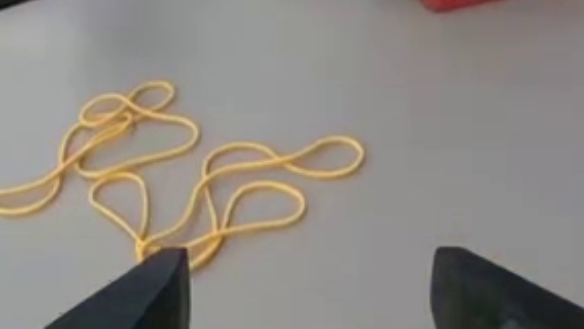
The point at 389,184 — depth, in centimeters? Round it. 33
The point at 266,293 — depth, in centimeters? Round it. 29
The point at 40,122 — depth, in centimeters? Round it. 39
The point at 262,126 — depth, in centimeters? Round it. 37
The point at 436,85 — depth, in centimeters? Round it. 39
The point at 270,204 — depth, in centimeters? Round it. 33
